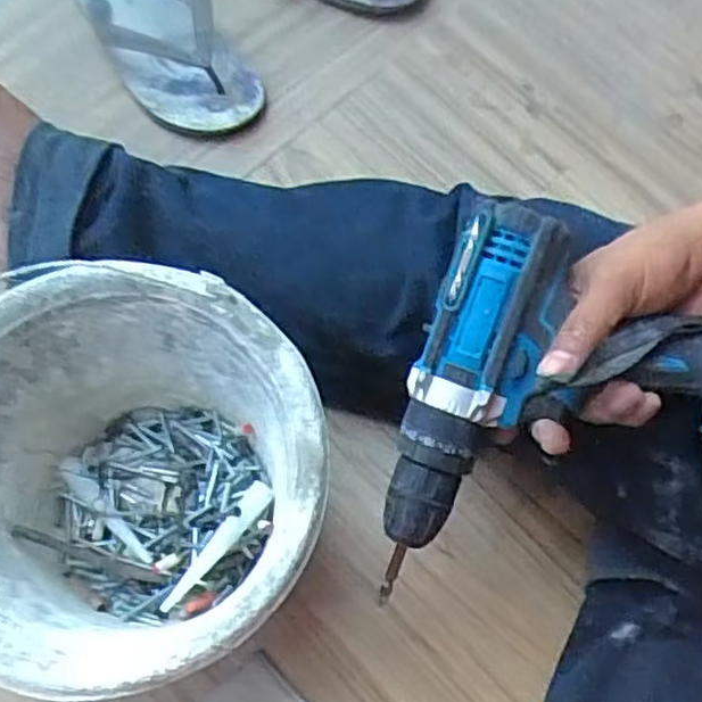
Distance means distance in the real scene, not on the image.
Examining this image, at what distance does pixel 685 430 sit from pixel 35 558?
0.433m

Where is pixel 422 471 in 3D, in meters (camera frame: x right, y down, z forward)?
(0.039, 0.067, 0.429)

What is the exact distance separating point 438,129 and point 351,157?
0.268 feet

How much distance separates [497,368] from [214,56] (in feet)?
1.468

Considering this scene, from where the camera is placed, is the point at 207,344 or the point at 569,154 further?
the point at 569,154

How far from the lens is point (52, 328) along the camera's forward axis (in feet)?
1.662

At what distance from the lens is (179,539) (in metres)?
0.541

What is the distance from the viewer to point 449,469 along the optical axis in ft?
1.406

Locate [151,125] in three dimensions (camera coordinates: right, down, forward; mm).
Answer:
(-172, -191, 717)

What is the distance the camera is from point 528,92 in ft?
2.389

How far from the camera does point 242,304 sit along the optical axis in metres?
0.481

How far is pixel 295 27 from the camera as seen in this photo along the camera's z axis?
75.6cm

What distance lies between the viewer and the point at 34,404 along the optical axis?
0.536 metres

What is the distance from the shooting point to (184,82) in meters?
0.720

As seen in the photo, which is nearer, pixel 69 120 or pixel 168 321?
pixel 168 321

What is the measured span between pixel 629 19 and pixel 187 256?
48.6 centimetres

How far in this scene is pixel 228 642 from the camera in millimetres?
404

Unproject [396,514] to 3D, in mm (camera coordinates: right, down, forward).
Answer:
(26, 93, 436)

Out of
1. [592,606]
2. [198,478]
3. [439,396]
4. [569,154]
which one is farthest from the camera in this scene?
[569,154]

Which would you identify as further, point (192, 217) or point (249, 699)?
point (192, 217)

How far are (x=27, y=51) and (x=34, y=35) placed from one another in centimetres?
1.5

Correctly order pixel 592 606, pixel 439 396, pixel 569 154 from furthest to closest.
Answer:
1. pixel 569 154
2. pixel 592 606
3. pixel 439 396

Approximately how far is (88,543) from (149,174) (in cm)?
26.7
